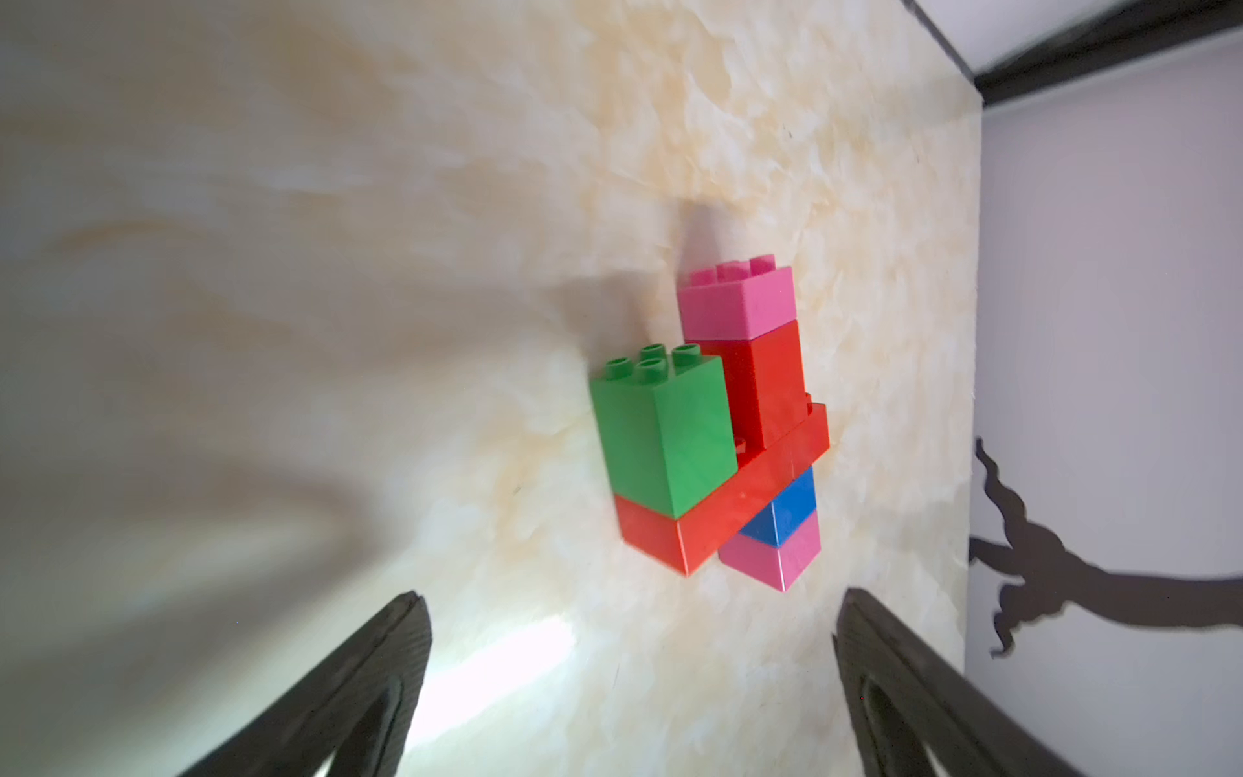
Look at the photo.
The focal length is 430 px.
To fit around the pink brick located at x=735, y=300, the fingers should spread 1.2 in.
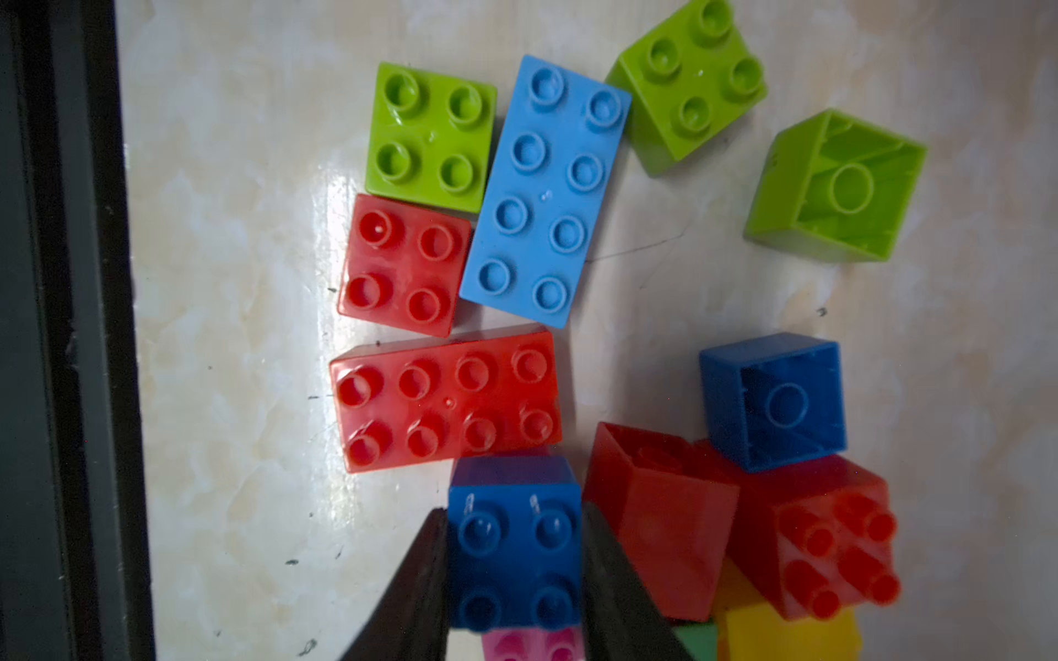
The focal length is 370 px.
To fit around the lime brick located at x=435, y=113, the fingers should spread 1.2 in.
